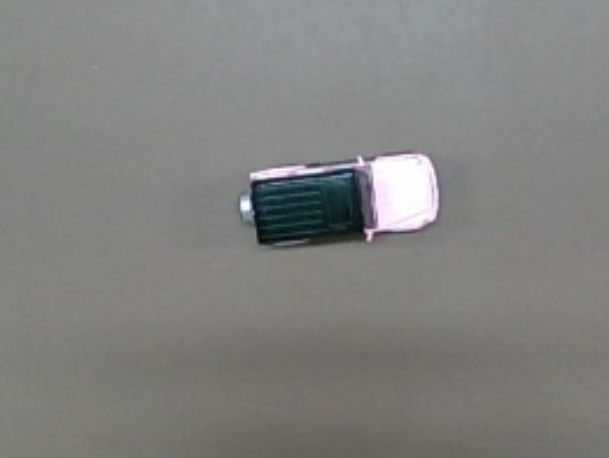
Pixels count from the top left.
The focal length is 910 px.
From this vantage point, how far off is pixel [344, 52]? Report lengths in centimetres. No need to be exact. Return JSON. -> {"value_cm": 62}
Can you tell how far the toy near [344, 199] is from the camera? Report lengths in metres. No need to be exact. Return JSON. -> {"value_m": 0.59}
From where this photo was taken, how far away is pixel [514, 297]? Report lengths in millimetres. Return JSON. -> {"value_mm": 631}
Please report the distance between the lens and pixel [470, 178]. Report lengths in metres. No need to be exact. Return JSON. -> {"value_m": 0.62}
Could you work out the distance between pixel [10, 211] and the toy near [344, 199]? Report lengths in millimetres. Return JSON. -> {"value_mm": 243}
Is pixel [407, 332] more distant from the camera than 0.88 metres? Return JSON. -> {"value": false}
